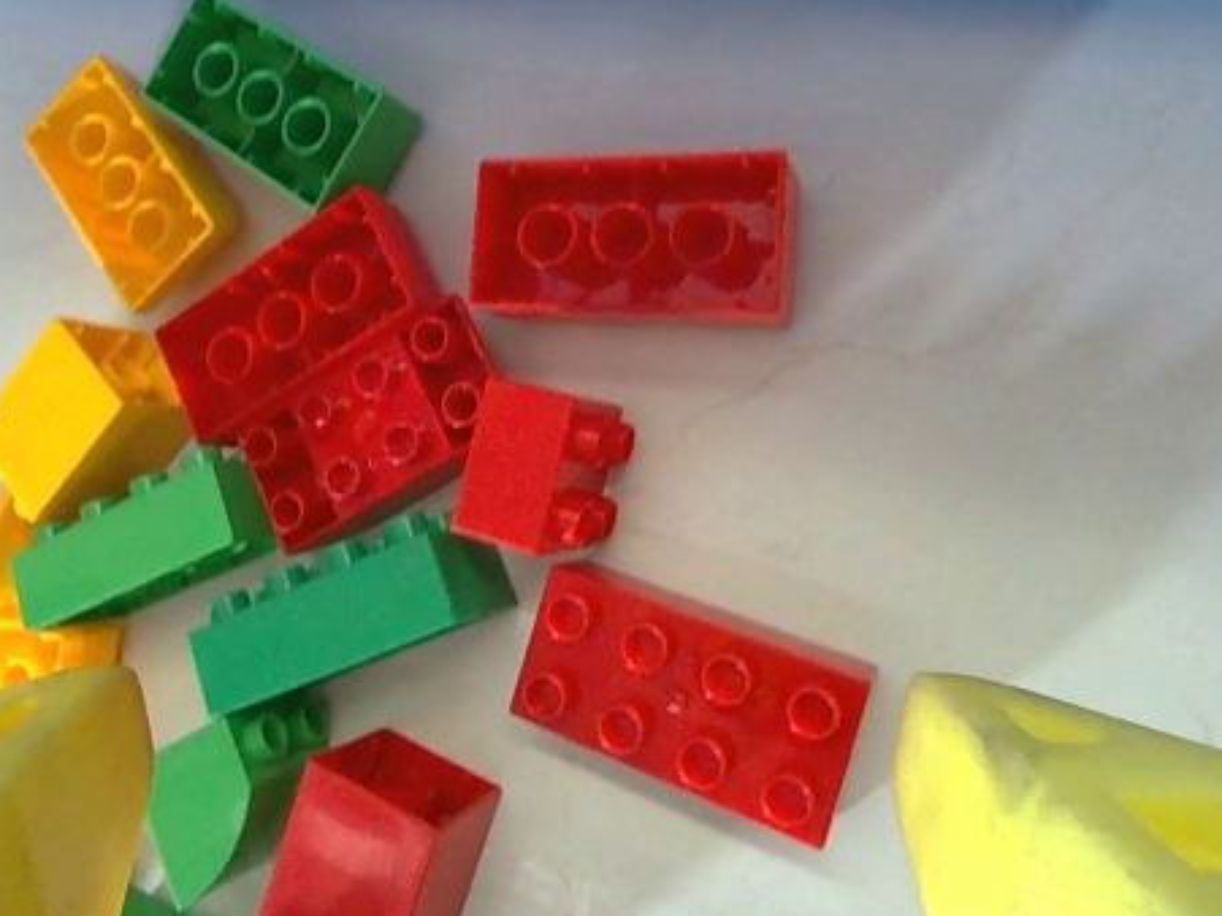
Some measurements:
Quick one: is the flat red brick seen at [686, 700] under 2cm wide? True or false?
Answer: false
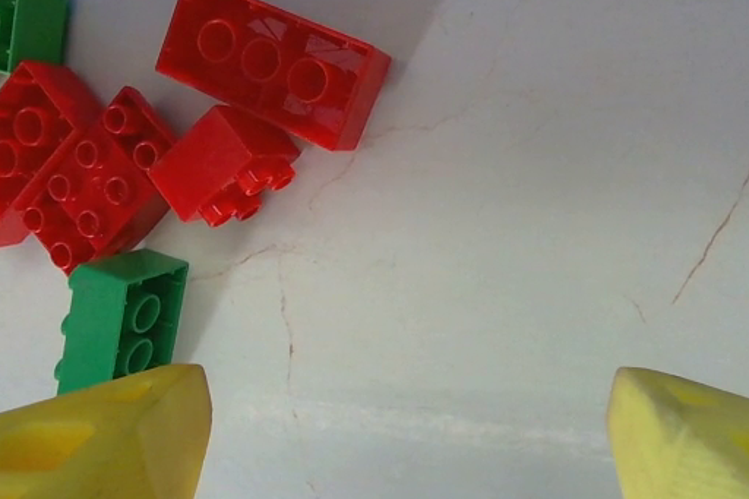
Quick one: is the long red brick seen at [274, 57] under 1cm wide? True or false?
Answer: false
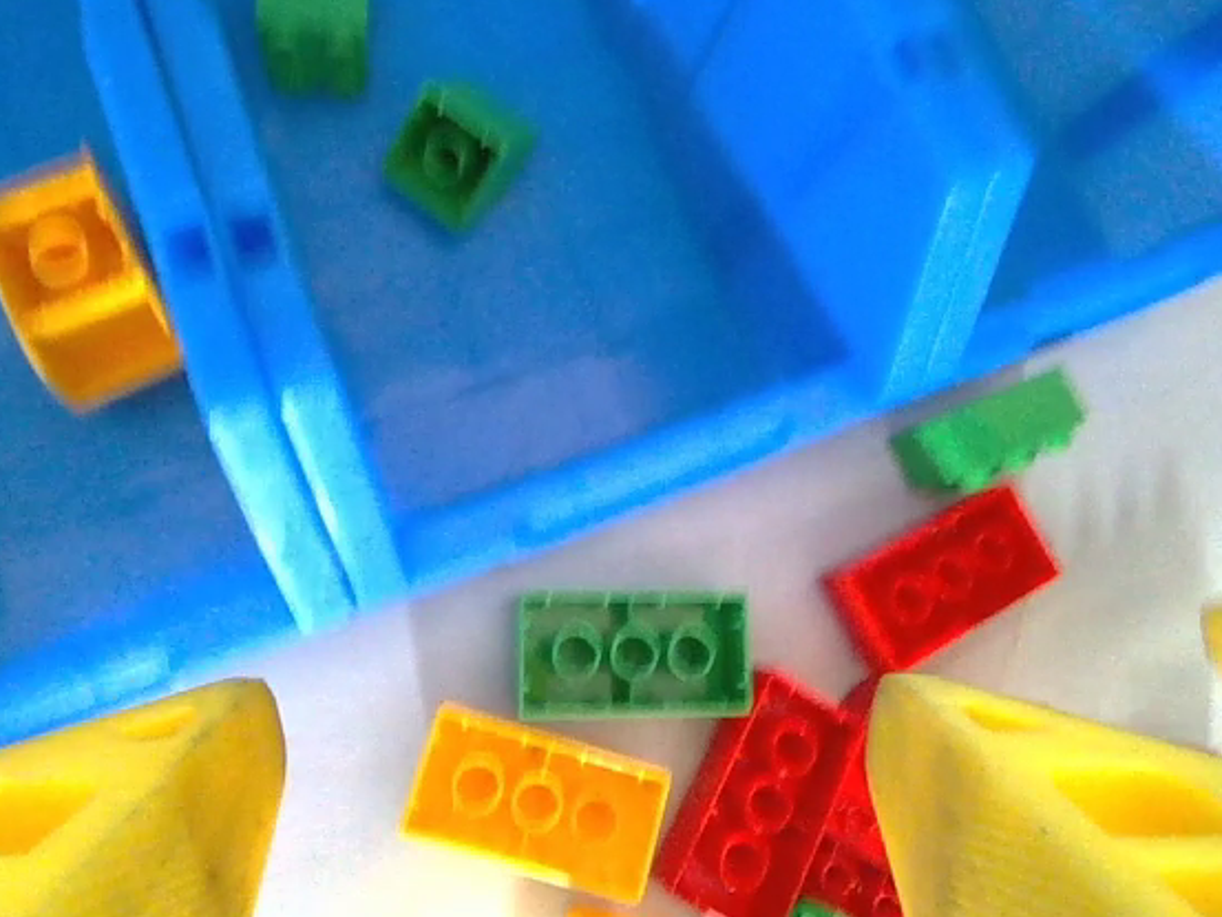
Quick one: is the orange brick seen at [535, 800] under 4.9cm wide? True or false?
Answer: true
